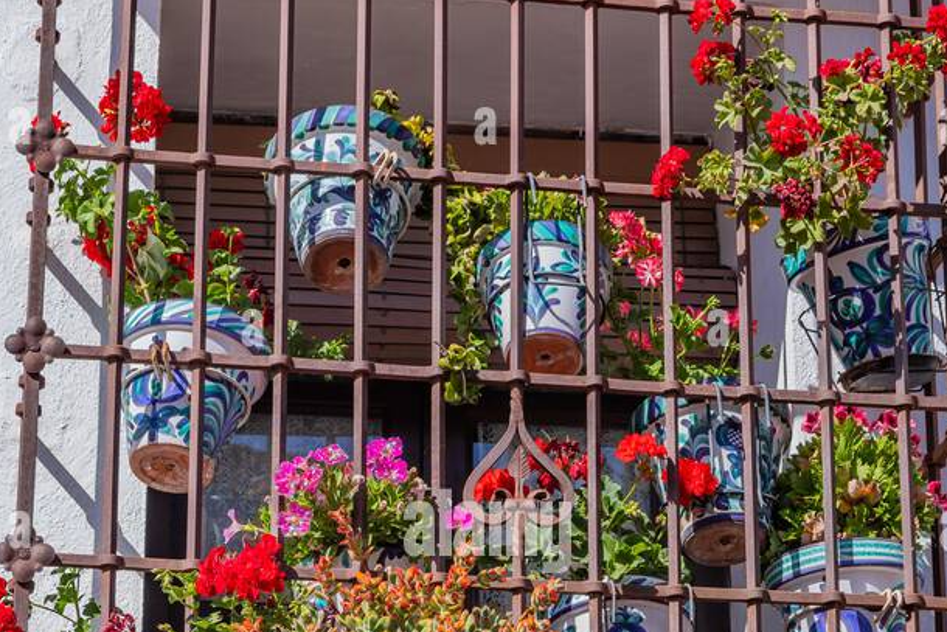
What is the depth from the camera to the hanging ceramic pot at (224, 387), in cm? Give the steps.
Edges: (182, 299), (182, 495)
Actual size parallel to the image plane ≈ 40.3 cm
Size in pixels = 495 − 299 = 196 px
Focal length ≈ 3140 px
Depth = focal length × actual size / size in pixels = 3140 × 40.3 / 196 = 645.6 cm
